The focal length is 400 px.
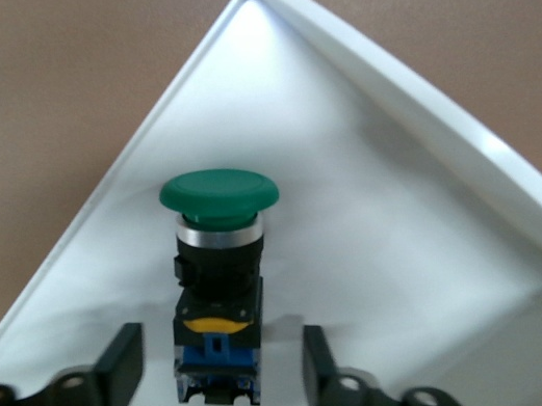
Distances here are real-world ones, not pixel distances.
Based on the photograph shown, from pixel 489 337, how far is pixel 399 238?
0.231ft

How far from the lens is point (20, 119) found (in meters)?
0.21

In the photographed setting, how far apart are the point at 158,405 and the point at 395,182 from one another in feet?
0.58

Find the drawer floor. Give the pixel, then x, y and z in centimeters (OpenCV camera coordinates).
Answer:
(386, 209), at (5.3, 0.3, 18.7)

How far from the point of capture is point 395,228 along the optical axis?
0.622ft

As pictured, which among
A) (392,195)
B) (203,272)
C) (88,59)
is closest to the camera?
(203,272)

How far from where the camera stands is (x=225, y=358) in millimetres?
155

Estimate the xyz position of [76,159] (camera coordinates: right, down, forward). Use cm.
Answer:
(-11.0, -2.5, 22.2)

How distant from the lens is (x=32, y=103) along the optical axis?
0.695ft

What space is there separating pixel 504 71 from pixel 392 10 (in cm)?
6.7

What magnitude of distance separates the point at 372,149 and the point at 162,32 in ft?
0.40

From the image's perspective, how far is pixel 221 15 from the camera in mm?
201

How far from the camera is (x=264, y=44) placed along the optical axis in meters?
0.17

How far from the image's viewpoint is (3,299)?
0.25m

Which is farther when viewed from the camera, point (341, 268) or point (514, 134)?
point (514, 134)

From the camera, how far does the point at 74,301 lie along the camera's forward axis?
0.20m

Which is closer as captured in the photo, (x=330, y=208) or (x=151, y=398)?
(x=330, y=208)

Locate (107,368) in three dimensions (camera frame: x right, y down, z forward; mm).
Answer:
(-50, 51, 120)
